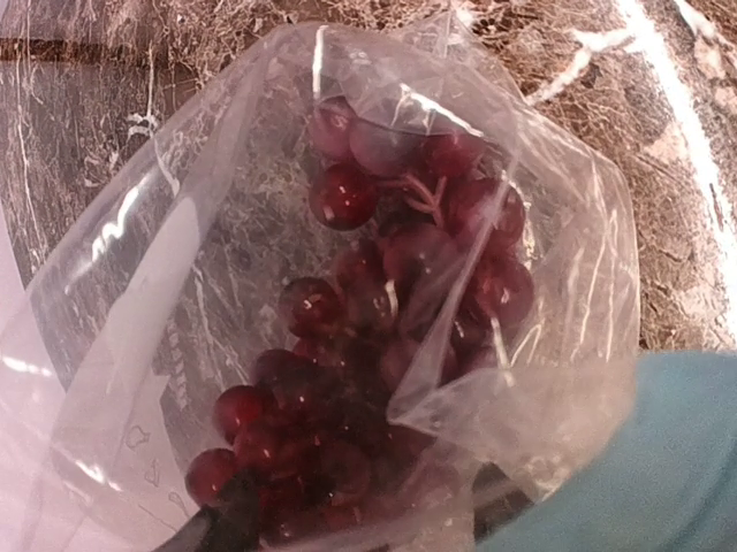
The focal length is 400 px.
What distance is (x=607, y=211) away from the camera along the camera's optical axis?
0.104 m

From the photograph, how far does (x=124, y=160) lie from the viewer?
0.207 metres

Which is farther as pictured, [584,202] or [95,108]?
[95,108]

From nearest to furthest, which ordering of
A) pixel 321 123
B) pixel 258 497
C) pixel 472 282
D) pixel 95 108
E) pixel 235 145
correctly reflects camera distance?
pixel 258 497
pixel 472 282
pixel 321 123
pixel 235 145
pixel 95 108

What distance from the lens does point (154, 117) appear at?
0.609 feet

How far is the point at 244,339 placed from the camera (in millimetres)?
196

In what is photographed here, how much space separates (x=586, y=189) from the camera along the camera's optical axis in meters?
0.105

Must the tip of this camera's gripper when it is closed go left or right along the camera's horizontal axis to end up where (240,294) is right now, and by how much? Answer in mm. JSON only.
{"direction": "left", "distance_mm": 61}

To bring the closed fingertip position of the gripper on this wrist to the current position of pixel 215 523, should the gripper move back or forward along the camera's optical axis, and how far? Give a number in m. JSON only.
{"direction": "back", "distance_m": 0.028}

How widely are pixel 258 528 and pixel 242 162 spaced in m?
0.145

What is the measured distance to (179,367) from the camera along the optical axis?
217mm

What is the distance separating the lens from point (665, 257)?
101 mm

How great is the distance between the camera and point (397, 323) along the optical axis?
101 mm

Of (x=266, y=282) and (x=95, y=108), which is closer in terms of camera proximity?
(x=266, y=282)

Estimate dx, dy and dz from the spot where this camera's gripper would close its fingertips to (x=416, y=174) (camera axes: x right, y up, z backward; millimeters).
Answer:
(14, 83, -16)

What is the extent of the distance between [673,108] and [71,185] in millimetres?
362

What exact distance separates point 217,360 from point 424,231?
0.504 feet

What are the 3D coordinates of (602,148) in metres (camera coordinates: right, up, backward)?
(0.077, 0.040, -0.103)

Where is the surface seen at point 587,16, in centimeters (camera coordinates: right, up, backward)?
(7.3, 8.3, -9.2)

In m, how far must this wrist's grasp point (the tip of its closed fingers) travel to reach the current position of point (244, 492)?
0.032

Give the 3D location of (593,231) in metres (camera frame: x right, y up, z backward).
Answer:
(0.072, 0.014, -0.105)

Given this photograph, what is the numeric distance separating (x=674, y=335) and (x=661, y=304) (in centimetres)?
1.3

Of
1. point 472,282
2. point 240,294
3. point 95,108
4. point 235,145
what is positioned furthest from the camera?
point 95,108

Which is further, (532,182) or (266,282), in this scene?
(266,282)

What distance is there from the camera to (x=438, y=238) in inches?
3.98

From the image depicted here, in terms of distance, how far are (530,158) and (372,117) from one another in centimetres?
4.9

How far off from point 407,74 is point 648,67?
3.16 inches
